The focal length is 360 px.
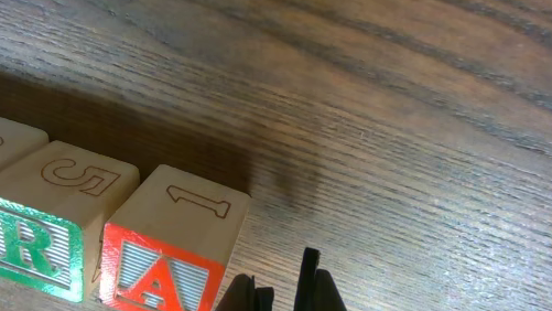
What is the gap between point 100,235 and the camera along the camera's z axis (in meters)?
0.093

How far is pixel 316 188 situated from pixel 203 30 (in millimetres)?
52

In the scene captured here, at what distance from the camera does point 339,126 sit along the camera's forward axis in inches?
3.70

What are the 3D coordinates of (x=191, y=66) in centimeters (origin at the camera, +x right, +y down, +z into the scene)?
(-2.2, -2.3, 9.3)

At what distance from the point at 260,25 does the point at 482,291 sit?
0.102 metres

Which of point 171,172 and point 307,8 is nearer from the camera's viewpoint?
point 307,8

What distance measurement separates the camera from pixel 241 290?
0.077 m

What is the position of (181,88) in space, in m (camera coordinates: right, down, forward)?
(-0.026, -0.018, 0.095)

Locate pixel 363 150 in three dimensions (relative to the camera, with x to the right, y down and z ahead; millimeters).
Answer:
(23, -1, 96)

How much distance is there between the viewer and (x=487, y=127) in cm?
8.9

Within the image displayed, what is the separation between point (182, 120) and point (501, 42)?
0.261 feet

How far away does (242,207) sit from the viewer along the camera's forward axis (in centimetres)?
10.0

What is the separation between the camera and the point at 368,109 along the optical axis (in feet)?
0.299

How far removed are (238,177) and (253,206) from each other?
0.036 feet

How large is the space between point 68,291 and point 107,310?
57 millimetres

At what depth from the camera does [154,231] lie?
8.6 cm

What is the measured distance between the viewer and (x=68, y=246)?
8.6cm

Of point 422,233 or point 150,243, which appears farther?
point 422,233

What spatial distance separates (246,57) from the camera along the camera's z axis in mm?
90

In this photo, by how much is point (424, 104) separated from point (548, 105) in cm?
2.7
